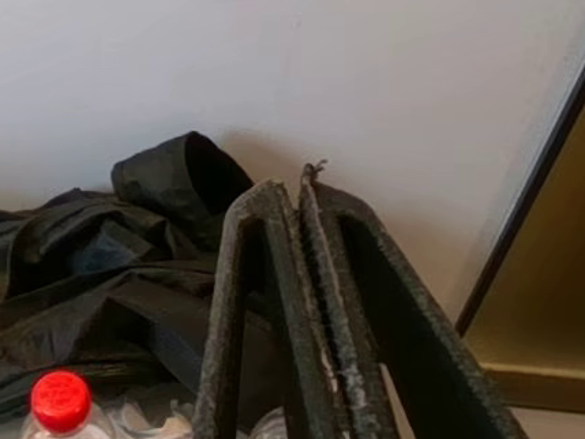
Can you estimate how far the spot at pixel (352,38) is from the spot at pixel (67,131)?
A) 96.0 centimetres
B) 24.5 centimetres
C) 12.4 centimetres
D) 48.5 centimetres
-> B
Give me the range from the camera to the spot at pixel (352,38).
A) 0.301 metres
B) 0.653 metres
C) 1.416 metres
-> B
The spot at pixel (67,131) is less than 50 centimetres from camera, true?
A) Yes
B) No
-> B
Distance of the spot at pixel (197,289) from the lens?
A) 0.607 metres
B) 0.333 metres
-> A
